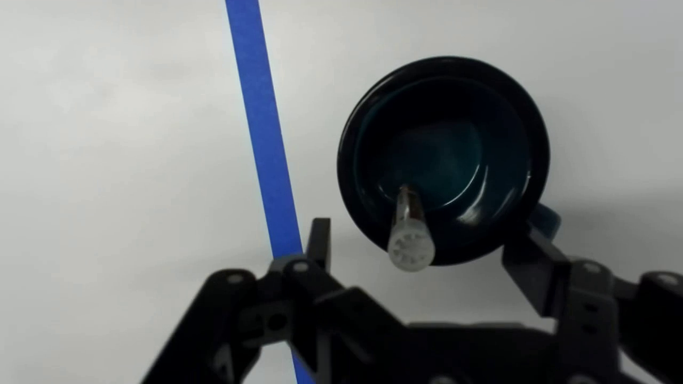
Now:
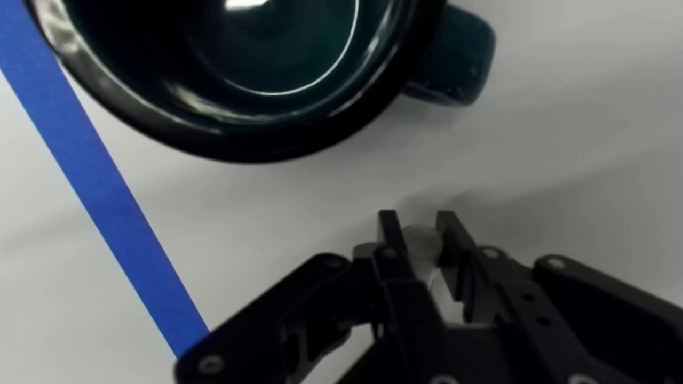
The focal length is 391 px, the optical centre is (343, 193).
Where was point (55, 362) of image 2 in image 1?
hidden
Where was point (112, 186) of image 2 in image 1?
[291, 238]
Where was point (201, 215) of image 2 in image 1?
[340, 269]
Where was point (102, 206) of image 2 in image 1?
[281, 249]
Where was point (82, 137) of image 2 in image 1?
[284, 205]
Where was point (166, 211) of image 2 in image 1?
hidden
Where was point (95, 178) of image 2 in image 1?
[283, 231]
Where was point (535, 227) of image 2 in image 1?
hidden
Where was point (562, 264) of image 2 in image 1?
on the gripper
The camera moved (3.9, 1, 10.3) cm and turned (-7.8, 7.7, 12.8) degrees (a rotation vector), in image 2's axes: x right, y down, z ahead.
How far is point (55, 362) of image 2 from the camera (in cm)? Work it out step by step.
In image 1: hidden, so can't triangulate
Estimated depth ≈ 21.8 cm
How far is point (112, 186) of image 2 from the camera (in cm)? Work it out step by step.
In image 1: (291, 238)
Lens distortion: small
Without the rotation = (291, 238) rotated by (7.8, -7.7, -12.8) degrees = (243, 202)
Disparity in x = 243 - 112 = 131 px
Pixels from centre = 243 - 343 = -100 px
Depth = (focal length · move right - pixels from centre · move ahead) / disparity = (391 · 3.9 - (-100) · 10.3) / 131 = (1524.9 - (-1030)) / 131 = 2554.9 / 131 = 19.5 cm
